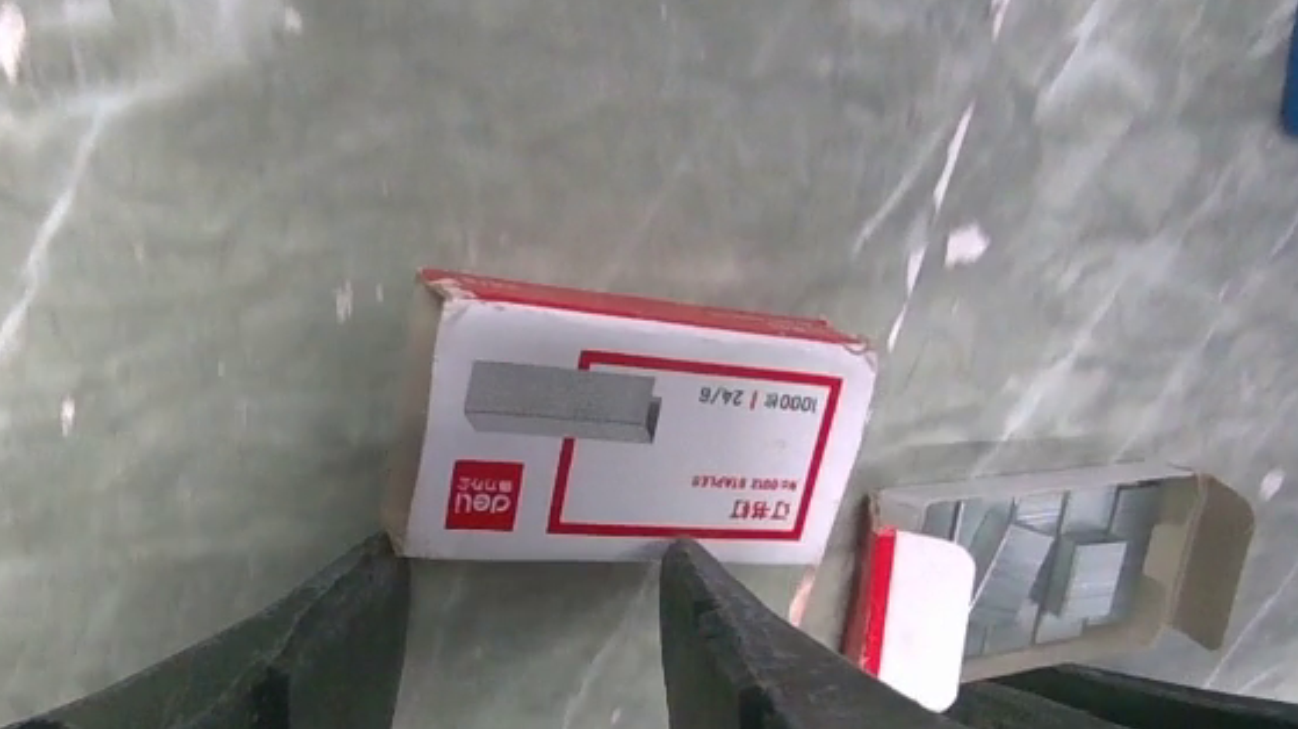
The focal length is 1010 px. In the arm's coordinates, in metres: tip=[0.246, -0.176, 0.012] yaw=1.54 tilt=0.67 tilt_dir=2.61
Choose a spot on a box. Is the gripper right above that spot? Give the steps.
Box: pixel (628, 421)
Going straight down, the gripper lands at: (525, 555)
Error right in the image ~ 0.012 m
Error up in the image ~ 0.021 m
Image right, in the arm's axes = (cos(yaw), sin(yaw)) = (cos(1.54), sin(1.54)) = (0.031, 1.000)
Image up, in the arm's axes = (-sin(yaw), cos(yaw)) = (-1.000, 0.031)
Move = error right * image right + error up * image up = 0.012 * (0.031, 1.000) + 0.021 * (-1.000, 0.031) = (-0.021, 0.013) m
Goal = tip + move = (0.246, -0.176) + (-0.021, 0.013) = (0.225, -0.163) m
Distance to move = sqrt((-0.021)**2 + 0.013**2) = 0.025 m
Lined up (within 0.02 m)? 0.025 >= 0.02, so no
